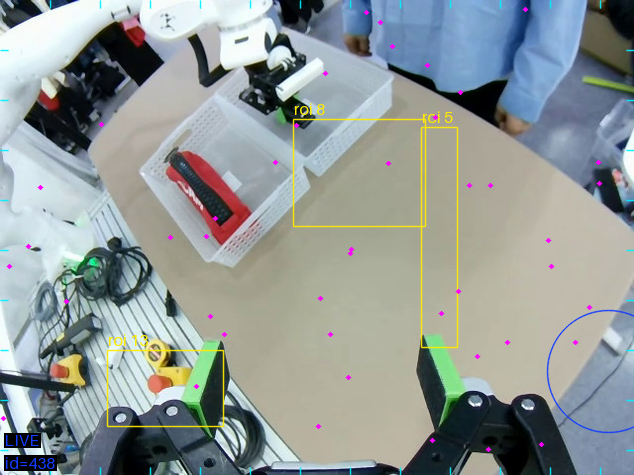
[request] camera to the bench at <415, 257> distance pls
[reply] 51.2 cm.
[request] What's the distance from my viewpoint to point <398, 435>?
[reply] 43.3 cm.
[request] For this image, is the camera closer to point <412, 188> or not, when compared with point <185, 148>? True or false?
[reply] True.
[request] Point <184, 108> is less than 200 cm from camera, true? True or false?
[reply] True.
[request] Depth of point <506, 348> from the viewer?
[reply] 43.0 cm.
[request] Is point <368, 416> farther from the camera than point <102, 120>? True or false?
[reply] False.
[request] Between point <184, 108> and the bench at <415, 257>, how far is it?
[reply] 64.6 cm.
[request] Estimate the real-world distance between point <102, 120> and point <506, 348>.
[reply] 313.4 cm.
